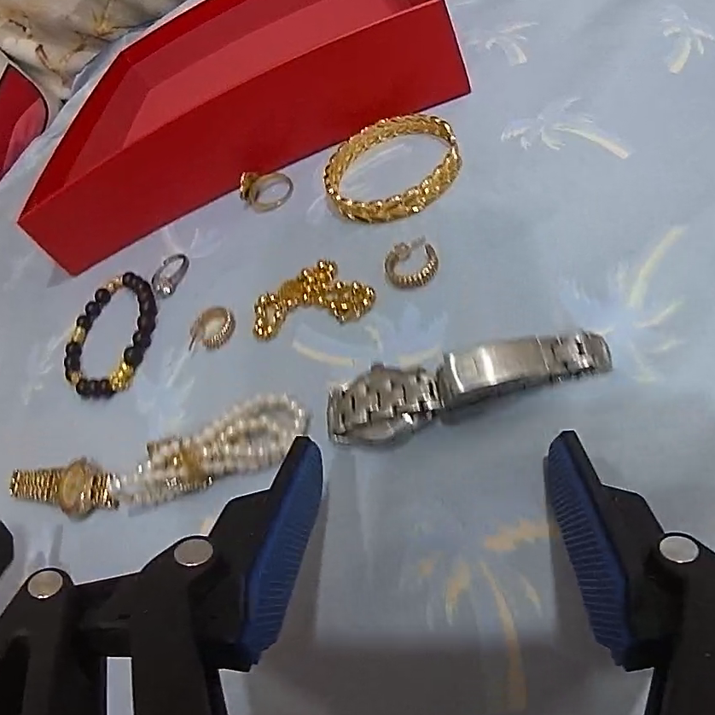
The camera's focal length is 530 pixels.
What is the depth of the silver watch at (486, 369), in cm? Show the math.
Actual size ≈ 7.7 cm
Opposite edges: (327, 422), (596, 333)
Size in pixels = √((596 - 327)² + (422 - 333)²) = 283 px
Depth = focal length · actual size / size in pixels = 530 · 7.7 / 283 = 14.4 cm
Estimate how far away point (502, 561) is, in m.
0.113
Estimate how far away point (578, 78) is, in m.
0.214
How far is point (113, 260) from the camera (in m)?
0.241
